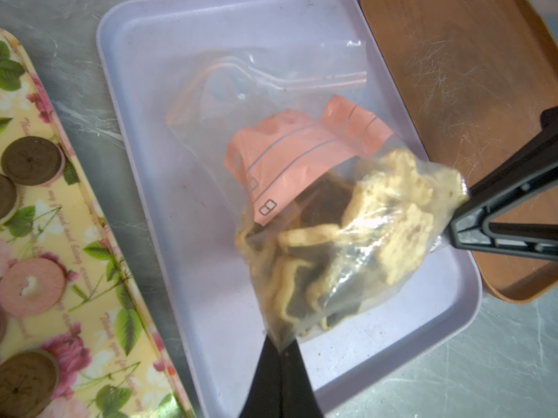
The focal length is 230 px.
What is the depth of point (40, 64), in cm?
17.0
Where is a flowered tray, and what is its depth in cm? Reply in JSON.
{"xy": [118, 379], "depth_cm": 14.1}
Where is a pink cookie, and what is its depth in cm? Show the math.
Position in the image: (32, 285)
Endpoints: (24, 260), (38, 313)
Size in pixels = sqrt((38 - 24)^2 + (313 - 260)^2) = 55 px
Actual size: about 3.1 cm
Distance from the camera = focal length * actual size / size in pixels = 230 * 3.1 / 55 = 13.0 cm
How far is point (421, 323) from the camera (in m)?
0.184
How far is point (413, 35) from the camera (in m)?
0.238
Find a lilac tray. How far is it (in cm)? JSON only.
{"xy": [150, 33], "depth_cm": 18.7}
